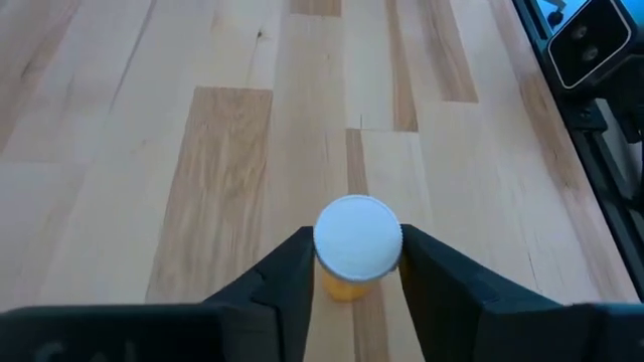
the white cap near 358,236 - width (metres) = 0.025
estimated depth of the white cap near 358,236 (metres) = 0.095
